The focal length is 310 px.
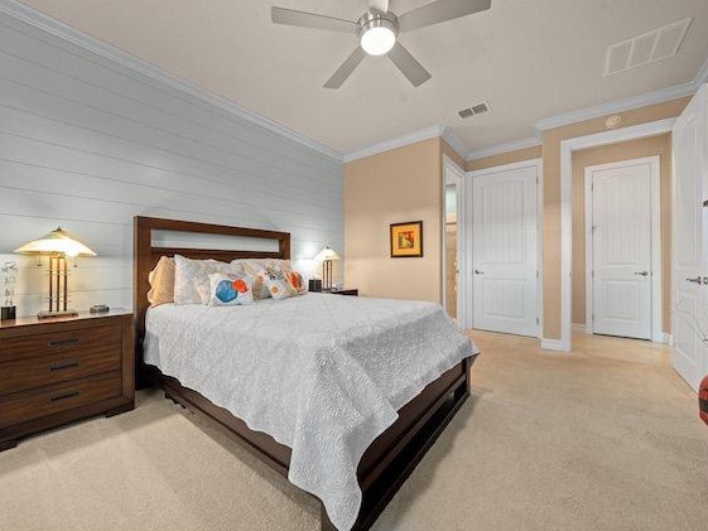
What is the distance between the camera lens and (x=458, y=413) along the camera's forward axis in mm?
2176

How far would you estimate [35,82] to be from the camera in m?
2.16

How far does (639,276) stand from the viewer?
13.8ft

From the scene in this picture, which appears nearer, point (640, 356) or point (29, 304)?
point (29, 304)

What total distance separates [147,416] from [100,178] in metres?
1.88

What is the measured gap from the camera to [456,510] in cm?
131

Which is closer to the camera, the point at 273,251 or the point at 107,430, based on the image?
the point at 107,430

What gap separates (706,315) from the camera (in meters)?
2.36

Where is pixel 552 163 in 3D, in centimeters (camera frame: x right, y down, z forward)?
(244, -126, 379)

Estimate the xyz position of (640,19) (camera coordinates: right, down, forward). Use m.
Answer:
(2.07, -1.78, 2.23)

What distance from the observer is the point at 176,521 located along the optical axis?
4.13ft

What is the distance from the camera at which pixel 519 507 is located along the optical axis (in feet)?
4.35

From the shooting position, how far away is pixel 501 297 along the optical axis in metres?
4.68

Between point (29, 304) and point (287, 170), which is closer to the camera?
point (29, 304)

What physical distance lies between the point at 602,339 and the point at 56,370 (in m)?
5.72

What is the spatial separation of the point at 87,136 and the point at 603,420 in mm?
4279

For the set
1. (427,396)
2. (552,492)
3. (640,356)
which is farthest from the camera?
(640,356)

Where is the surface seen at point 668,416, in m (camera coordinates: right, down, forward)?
(2.13, 1.03, 2.10)

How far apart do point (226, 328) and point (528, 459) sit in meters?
1.80

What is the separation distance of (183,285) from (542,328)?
403 cm

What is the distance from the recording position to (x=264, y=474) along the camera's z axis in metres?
1.54

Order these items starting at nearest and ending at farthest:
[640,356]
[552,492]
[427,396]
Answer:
[552,492] → [427,396] → [640,356]

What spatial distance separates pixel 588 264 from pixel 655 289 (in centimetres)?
78
